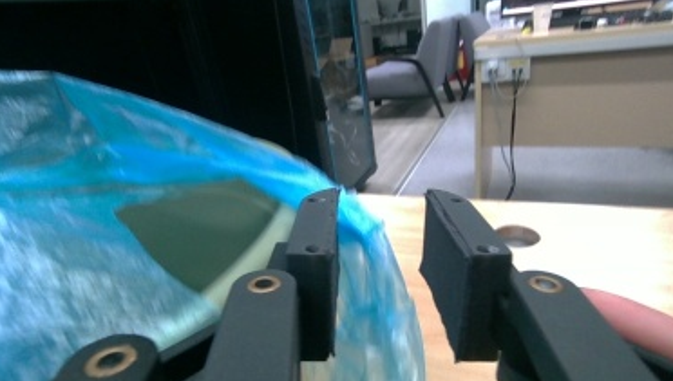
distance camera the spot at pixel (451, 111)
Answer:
Somewhere near 337 cm.
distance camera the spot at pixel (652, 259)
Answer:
Somewhere near 36 cm.
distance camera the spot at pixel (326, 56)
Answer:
Somewhere near 164 cm.
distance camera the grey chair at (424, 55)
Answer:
Somewhere near 323 cm.
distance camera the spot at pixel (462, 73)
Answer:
Somewhere near 377 cm.
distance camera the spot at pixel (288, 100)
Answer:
Somewhere near 142 cm.
